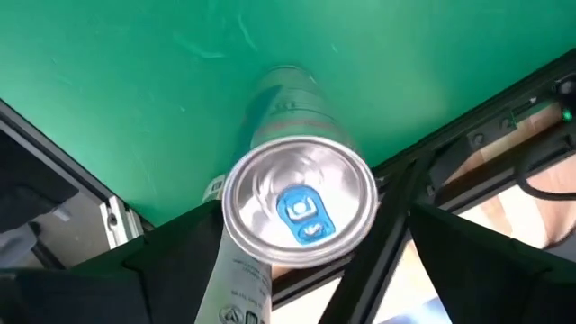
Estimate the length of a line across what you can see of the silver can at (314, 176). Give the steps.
Actual size: about 4.6 cm
Edges: (246, 153), (376, 198)
Size in pixels = sqrt((376 - 246)^2 + (198 - 153)^2) = 138 px
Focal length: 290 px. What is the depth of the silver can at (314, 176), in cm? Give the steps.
Depth = focal length * actual size / size in pixels = 290 * 4.6 / 138 = 9.7 cm
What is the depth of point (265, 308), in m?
0.149
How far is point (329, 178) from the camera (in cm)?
9.7
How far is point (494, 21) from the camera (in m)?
0.199
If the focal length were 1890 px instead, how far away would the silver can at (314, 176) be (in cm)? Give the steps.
Depth = focal length * actual size / size in pixels = 1890 * 4.6 / 138 = 63.0 cm
